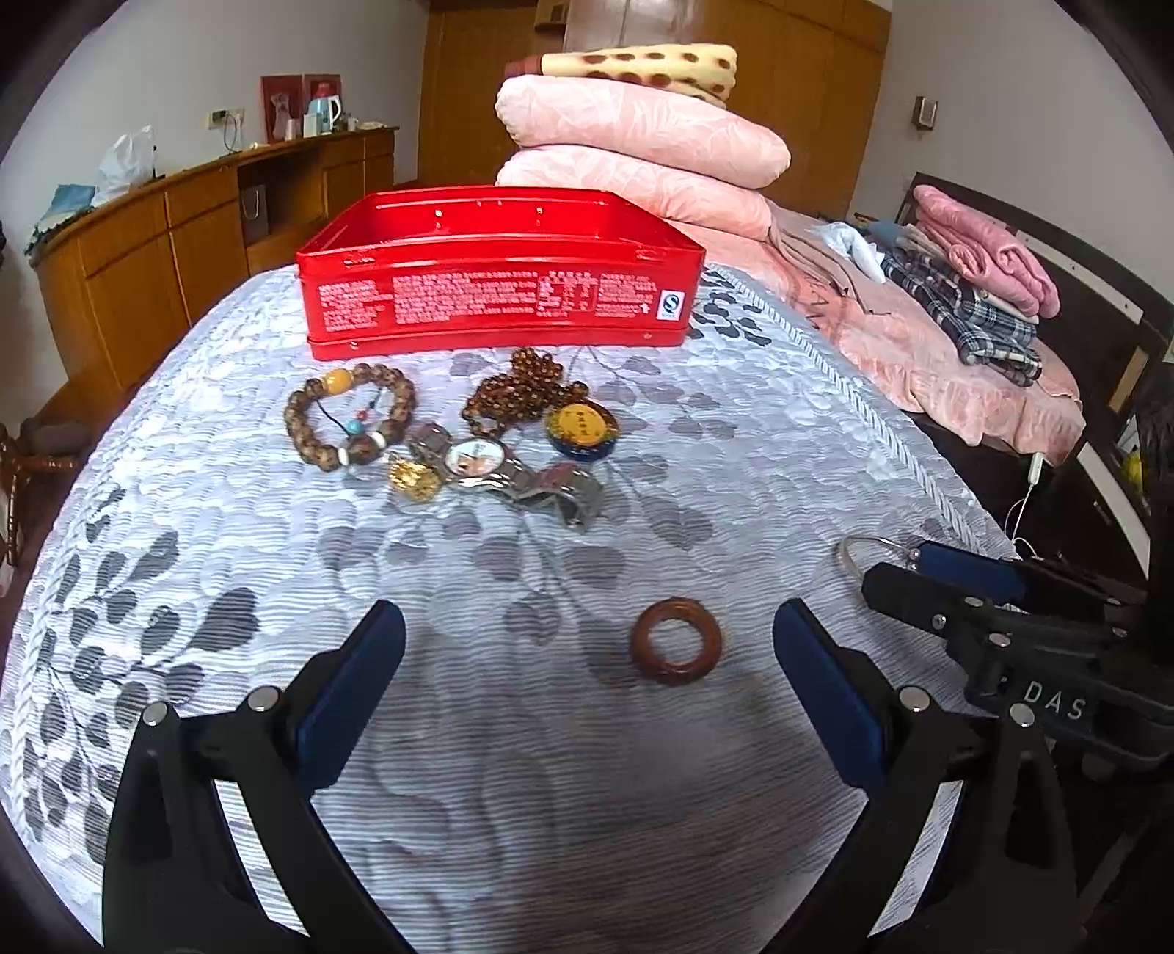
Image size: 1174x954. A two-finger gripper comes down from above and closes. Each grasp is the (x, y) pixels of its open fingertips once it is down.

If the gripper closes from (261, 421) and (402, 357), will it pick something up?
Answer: No

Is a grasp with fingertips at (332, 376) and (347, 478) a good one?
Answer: No

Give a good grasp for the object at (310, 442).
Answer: [[268, 442], [434, 390]]

